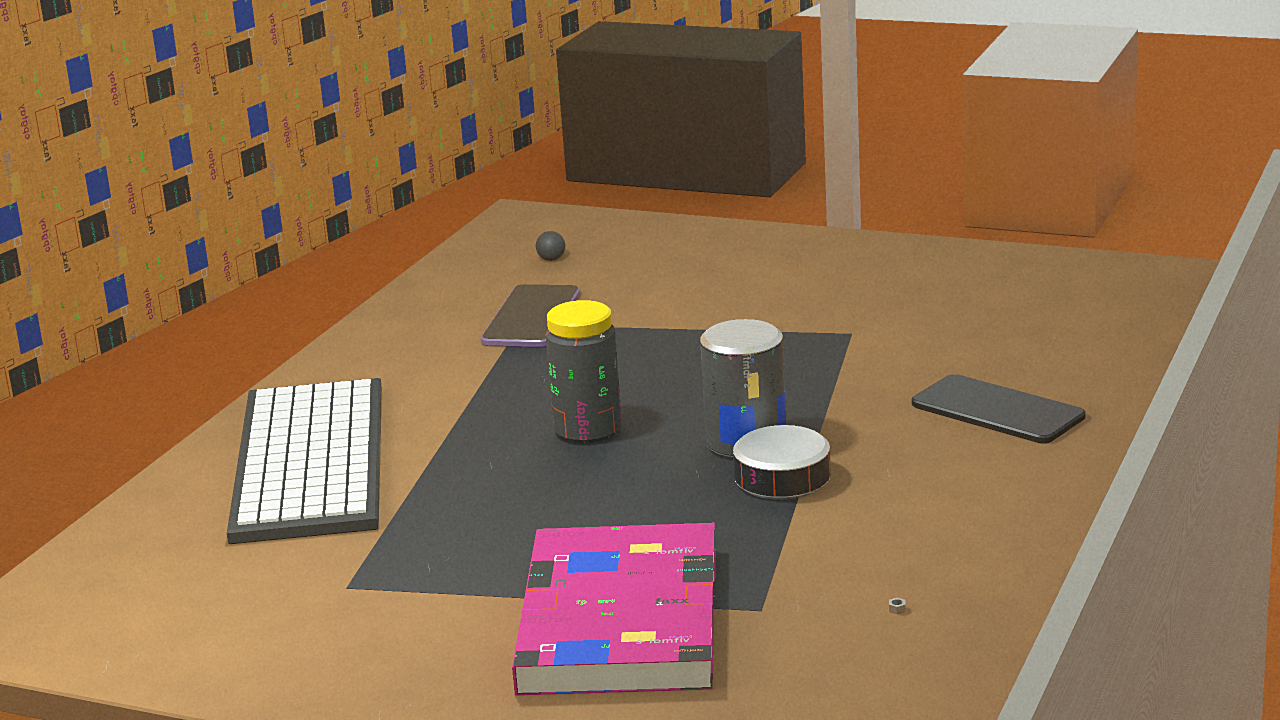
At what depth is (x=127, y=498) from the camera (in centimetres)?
205.2

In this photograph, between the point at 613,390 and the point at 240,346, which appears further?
the point at 240,346

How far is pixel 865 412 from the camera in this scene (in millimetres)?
2121

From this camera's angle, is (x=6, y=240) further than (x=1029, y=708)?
Yes

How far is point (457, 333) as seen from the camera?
2.359 metres

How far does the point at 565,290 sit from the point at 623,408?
298 mm

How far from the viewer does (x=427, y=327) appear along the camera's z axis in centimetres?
237.9

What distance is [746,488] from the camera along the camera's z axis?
1.978m

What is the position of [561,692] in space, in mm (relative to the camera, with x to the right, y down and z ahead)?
(-59, 250, 1702)

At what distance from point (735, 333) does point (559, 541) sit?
0.282 m

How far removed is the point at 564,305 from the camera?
2089 mm

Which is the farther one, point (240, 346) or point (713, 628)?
point (240, 346)

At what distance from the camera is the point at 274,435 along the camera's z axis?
2116mm

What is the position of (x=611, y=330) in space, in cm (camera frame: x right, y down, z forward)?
(-2.6, -2.7, 207.4)

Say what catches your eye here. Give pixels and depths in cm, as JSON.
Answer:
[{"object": "can", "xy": [782, 462], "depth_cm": 195.7}, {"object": "ball", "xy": [550, 245], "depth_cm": 251.5}]

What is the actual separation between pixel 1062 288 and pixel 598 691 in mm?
881

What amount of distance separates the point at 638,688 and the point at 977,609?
282 millimetres

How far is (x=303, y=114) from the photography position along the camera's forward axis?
16.703ft
